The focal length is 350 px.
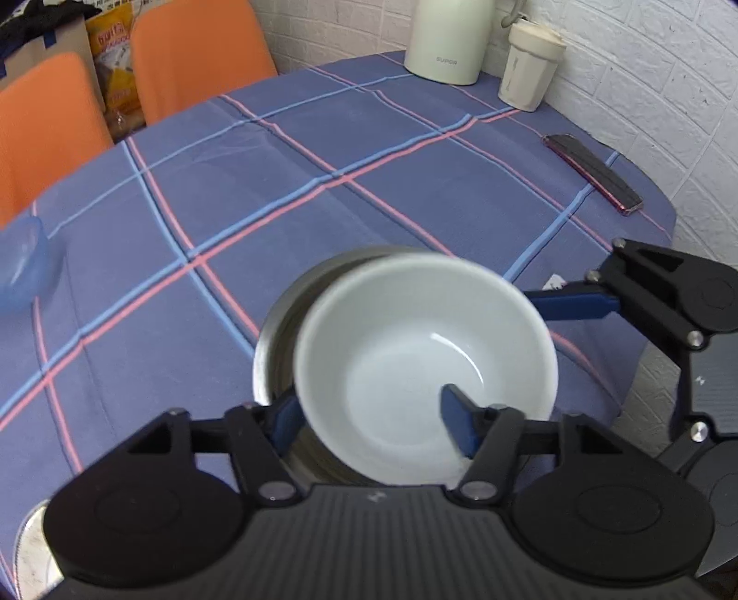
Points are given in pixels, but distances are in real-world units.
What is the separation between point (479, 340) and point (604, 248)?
241 mm

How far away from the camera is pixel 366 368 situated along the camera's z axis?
0.534 ft

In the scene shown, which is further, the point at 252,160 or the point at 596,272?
the point at 252,160

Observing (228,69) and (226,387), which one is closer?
(226,387)

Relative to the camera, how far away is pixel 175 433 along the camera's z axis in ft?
0.246

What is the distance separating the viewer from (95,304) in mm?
201

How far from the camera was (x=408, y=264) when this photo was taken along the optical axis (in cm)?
15.3

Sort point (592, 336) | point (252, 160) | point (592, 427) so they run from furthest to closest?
point (252, 160)
point (592, 336)
point (592, 427)

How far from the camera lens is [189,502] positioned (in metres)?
0.051

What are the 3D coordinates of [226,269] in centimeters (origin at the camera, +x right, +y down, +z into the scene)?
(-11.4, -2.7, 23.4)

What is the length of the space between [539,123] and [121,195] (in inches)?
22.60

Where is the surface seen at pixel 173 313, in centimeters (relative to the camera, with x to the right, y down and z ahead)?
(-14.6, 0.5, 20.9)

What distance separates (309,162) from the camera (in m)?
0.310

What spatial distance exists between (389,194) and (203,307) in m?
0.183

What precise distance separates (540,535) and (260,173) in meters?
0.333

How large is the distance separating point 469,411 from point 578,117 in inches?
22.92

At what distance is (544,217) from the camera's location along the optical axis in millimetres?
308

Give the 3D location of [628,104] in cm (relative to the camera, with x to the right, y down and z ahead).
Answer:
(39.4, -32.3, 36.7)

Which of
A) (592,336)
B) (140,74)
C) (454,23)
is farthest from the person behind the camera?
(140,74)

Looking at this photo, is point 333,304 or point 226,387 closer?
point 333,304

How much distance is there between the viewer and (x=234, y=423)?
85mm

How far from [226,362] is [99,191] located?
0.922 ft

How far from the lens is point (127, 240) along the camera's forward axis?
0.238 meters
